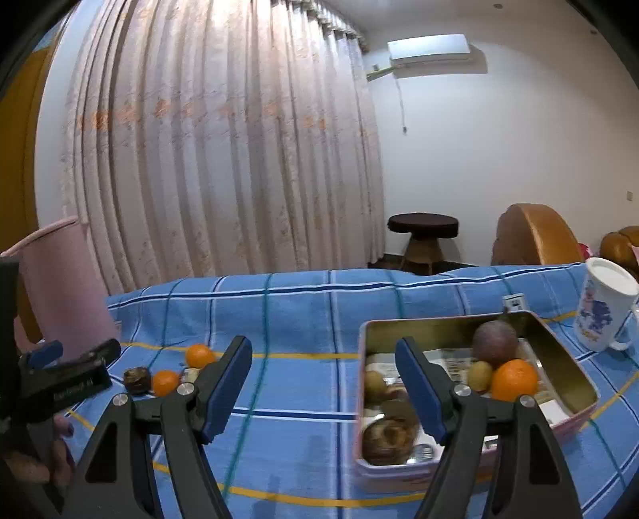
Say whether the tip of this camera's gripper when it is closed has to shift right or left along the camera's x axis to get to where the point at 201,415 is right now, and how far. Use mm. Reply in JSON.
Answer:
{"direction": "left", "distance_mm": 38}

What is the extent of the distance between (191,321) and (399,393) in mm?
266

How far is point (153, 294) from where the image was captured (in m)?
0.319

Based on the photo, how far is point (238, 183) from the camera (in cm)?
111.6

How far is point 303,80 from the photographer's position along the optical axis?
1272 mm

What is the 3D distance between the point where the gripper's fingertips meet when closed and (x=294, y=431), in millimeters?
102

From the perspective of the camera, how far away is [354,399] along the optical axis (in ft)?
0.654

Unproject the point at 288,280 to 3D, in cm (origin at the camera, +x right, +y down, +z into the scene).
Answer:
(-4.2, 0.7, 30.7)

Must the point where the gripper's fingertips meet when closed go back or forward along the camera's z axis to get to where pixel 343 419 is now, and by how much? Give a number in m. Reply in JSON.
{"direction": "forward", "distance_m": 0.049}

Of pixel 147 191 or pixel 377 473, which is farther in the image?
pixel 147 191

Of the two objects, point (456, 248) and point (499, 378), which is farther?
point (456, 248)

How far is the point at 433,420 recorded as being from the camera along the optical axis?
0.064 m

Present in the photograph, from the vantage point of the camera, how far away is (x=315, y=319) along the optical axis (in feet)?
0.894

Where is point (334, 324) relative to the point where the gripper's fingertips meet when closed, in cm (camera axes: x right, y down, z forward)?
(1.2, 1.9, 13.9)

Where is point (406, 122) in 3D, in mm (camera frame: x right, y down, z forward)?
(834, -1497, 1973)

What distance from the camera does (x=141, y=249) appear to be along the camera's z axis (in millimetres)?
764

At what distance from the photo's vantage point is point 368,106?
6.354 ft

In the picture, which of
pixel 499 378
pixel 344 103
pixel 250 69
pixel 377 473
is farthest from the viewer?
pixel 344 103

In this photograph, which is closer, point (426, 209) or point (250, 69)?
point (250, 69)

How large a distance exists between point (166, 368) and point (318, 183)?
1.537 metres

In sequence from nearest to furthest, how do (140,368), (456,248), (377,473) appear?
(377,473) < (140,368) < (456,248)

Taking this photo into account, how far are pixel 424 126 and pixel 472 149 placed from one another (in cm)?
50.8

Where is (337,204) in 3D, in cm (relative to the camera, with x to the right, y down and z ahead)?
(11.8, -54.0, 183.3)

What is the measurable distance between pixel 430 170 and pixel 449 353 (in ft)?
7.611

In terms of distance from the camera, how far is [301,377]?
229 millimetres

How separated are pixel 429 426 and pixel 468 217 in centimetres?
246.6

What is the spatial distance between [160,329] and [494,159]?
2.537 metres
